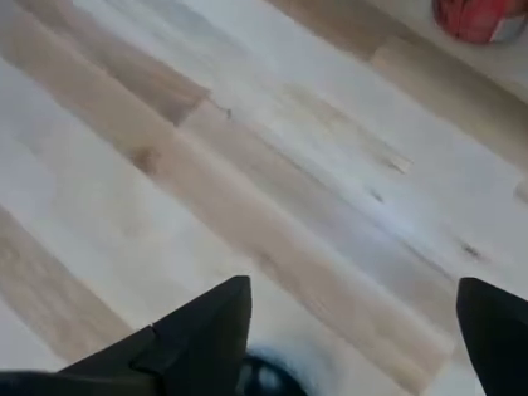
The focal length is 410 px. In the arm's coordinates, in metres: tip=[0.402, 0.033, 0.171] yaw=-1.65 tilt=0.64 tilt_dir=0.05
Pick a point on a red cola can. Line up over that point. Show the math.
Red cola can: at (480, 19)
Going straight down, the gripper lands at: (358, 323)
Offset right in the image ≈ 0.077 m
Offset up in the image ≈ 0.174 m
Image right, in the arm's axes = (cos(yaw), sin(yaw)) = (cos(-1.65), sin(-1.65)) = (-0.079, -0.997)
Image up, in the arm's axes = (-sin(yaw), cos(yaw)) = (0.997, -0.079)
Move = offset right × image right + offset up × image up = 0.077 × (-0.079, -0.997) + 0.174 × (0.997, -0.079) = (0.167, -0.091) m
Target = tip + move = (0.402, 0.033) + (0.167, -0.091) = (0.569, -0.058) m
Distance to move = √(0.167² + (-0.091)²) = 0.190 m
Already lined up (within 0.02 m)? 0.190 ≥ 0.02, so no
